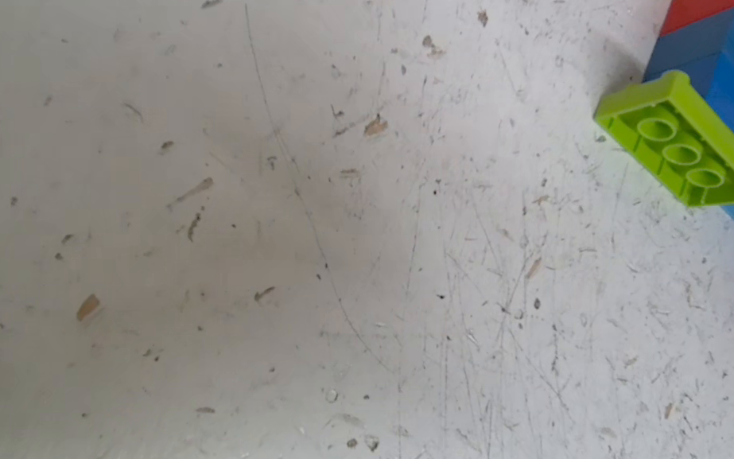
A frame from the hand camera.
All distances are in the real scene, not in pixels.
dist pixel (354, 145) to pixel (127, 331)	8 centimetres
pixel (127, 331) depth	13 centimetres
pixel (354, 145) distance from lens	16 centimetres
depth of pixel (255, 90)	15 centimetres
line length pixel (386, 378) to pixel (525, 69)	11 centimetres
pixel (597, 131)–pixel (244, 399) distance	16 centimetres
